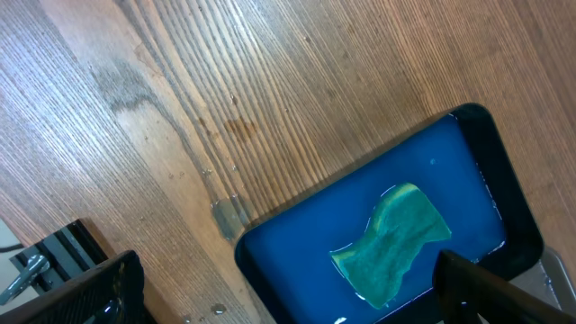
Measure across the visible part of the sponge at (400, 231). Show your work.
Actual size ≈ 11.0 cm
Endpoints: (351, 284), (429, 202)
Apparent size = √((429 - 351)² + (284 - 202)²) = 113 px
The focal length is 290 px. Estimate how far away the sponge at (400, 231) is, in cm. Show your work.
Distance from the camera = focal length × actual size / apparent size = 290 × 11.0 / 113 = 28.2 cm
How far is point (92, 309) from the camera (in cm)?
7.3
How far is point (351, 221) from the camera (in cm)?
30.5
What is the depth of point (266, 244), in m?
0.299
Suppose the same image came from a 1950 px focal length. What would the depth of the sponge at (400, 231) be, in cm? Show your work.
Distance from the camera = focal length × actual size / apparent size = 1950 × 11.0 / 113 = 189.8 cm
